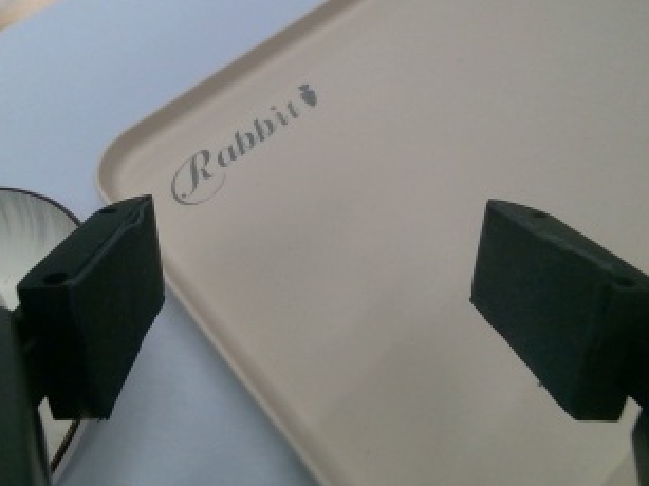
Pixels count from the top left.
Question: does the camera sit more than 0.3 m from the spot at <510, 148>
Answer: no

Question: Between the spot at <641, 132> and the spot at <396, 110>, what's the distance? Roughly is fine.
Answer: about 0.11 m

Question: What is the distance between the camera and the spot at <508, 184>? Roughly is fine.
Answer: about 0.21 m

